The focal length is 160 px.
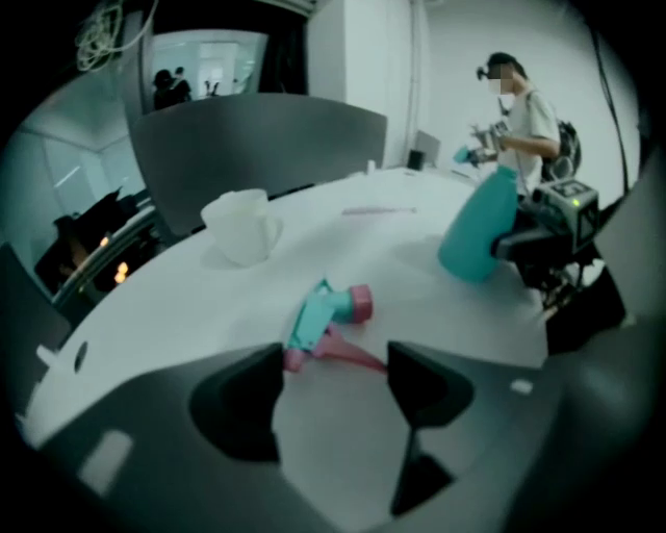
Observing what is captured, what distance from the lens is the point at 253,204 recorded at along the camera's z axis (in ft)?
0.476

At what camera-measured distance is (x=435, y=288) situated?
0.516 ft

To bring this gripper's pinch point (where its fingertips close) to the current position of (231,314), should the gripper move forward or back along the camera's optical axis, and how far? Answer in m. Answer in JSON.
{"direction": "forward", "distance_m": 0.029}

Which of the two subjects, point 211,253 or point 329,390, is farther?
point 211,253

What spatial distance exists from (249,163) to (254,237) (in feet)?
0.758

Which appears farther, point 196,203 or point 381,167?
point 381,167

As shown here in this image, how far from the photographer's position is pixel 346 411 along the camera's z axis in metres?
0.084

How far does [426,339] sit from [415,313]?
27 millimetres

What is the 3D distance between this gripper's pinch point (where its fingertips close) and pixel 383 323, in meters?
0.042

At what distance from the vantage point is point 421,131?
0.730 m

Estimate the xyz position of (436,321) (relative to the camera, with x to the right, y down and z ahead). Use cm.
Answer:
(9.7, 5.1, 12.9)

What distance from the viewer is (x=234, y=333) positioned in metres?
0.125

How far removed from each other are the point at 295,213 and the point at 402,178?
0.524 metres

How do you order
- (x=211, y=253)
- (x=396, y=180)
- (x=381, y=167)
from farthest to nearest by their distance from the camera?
(x=381, y=167)
(x=396, y=180)
(x=211, y=253)

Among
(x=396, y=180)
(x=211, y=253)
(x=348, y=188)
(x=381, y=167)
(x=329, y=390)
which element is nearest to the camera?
(x=329, y=390)

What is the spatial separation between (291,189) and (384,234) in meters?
0.313

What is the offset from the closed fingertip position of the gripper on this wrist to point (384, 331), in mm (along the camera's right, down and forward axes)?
(35, 3, 17)

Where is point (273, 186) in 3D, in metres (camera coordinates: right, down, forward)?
(-0.150, -0.197, 0.343)

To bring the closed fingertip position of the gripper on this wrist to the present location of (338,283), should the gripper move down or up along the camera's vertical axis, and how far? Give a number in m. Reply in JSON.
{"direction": "up", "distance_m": 0.036}

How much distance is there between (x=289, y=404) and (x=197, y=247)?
0.299 meters

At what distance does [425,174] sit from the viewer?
70.5 centimetres

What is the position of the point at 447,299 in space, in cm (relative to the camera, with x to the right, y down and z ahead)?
(12.2, 3.5, 14.5)

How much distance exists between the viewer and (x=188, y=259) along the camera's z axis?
0.682 ft

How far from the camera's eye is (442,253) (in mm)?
185

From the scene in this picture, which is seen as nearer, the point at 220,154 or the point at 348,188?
the point at 220,154

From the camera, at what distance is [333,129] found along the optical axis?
0.364 meters

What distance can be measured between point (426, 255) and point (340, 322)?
0.156 m
